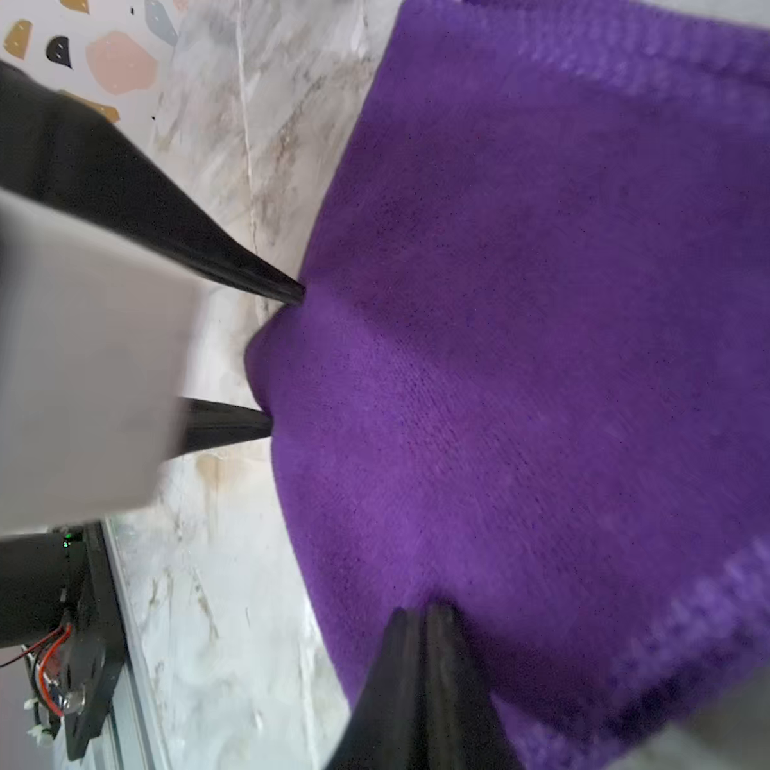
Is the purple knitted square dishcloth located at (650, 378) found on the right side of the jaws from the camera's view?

Yes.

